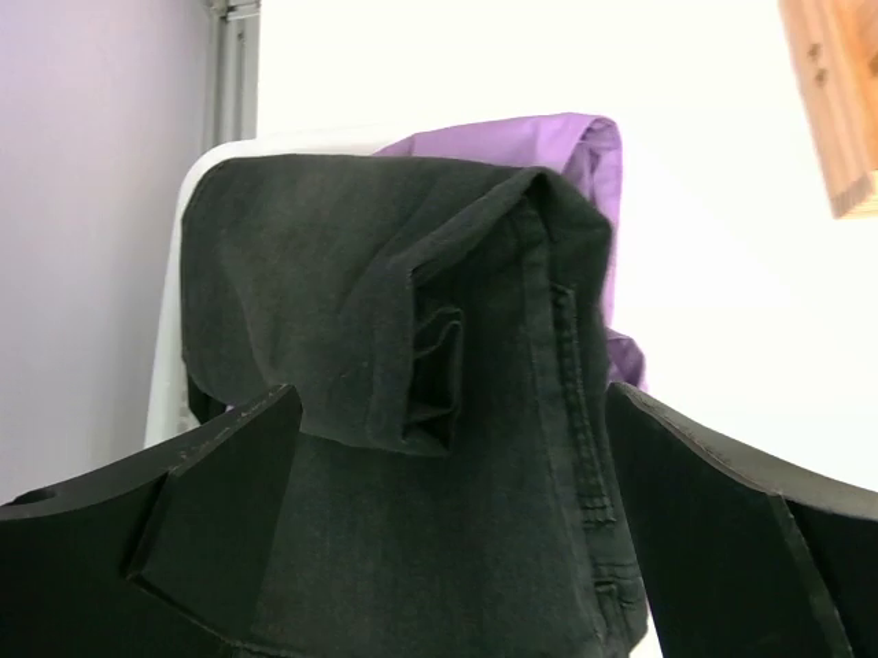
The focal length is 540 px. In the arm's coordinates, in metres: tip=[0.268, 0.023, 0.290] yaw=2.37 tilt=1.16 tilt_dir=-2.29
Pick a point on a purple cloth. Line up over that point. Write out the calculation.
Purple cloth: at (574, 144)
Where the gripper would land: (481, 432)
Gap right in the picture ≈ 0.048 m
Gap up in the picture ≈ 0.129 m
Picture right, in the arm's axes = (cos(yaw), sin(yaw)) = (cos(2.37), sin(2.37)) = (-0.717, 0.697)
Picture up, in the arm's axes = (-sin(yaw), cos(yaw)) = (-0.697, -0.717)
Move = gap right × picture right + gap up × picture up = 0.048 × (-0.717, 0.697) + 0.129 × (-0.697, -0.717) = (-0.124, -0.059) m
Target = tip + move = (0.268, 0.023) + (-0.124, -0.059) = (0.144, -0.036) m
Distance to move = √((-0.124)² + (-0.059)²) = 0.137 m
Lined up before the move (within 0.02 m)? 0.137 ≥ 0.02, so no
